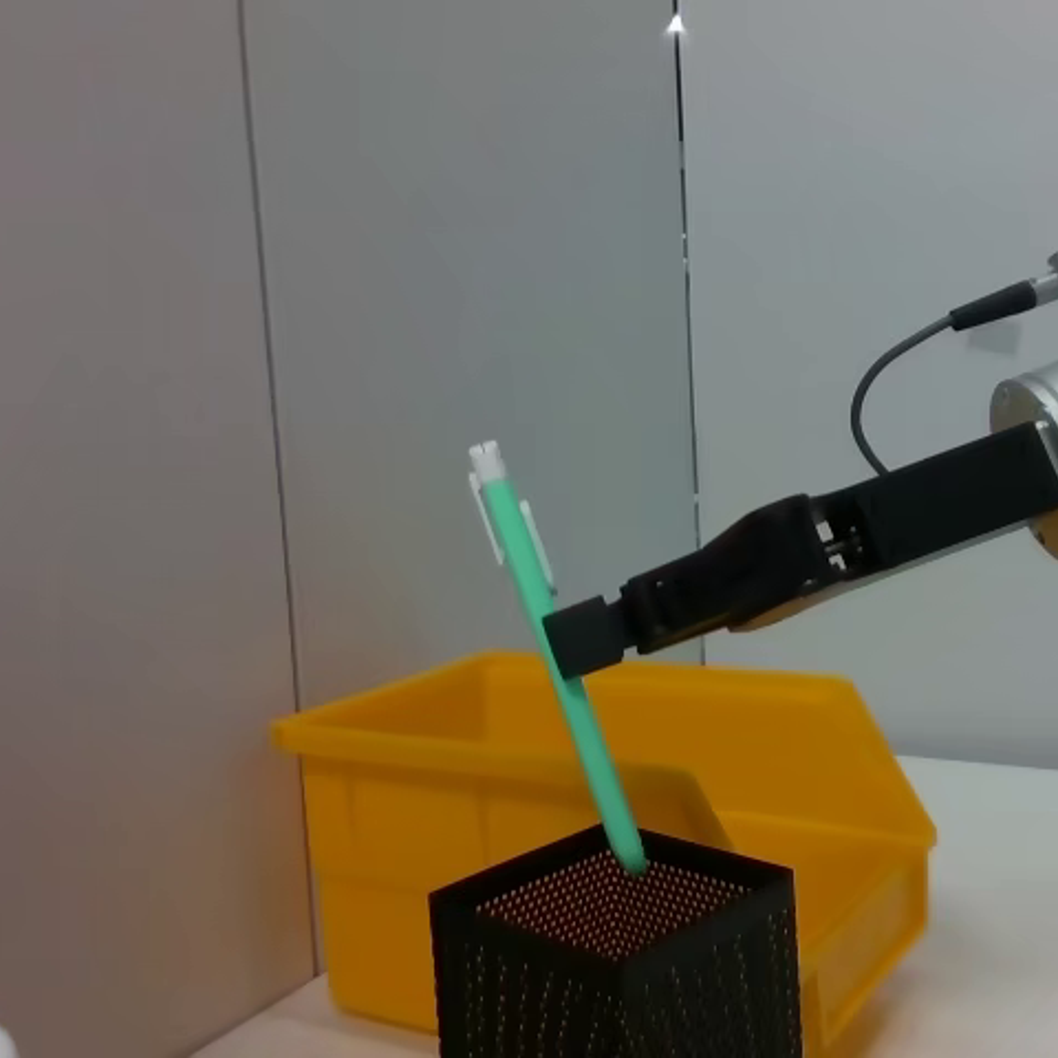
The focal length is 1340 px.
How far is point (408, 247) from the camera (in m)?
0.637
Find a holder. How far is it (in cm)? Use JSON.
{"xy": [622, 970], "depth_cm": 31.3}
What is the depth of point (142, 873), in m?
0.493
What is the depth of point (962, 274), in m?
0.829
